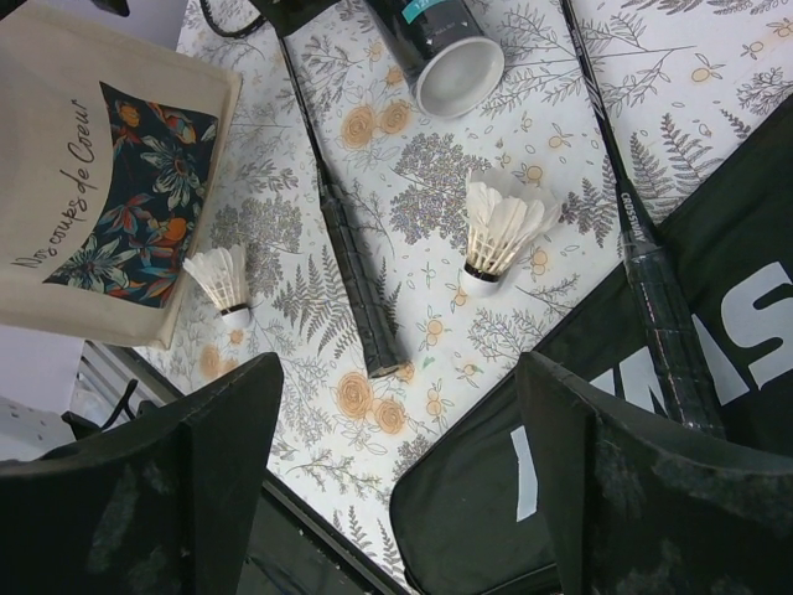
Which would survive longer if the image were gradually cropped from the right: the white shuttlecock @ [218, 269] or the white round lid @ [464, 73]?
the white shuttlecock

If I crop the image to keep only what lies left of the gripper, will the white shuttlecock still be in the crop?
yes

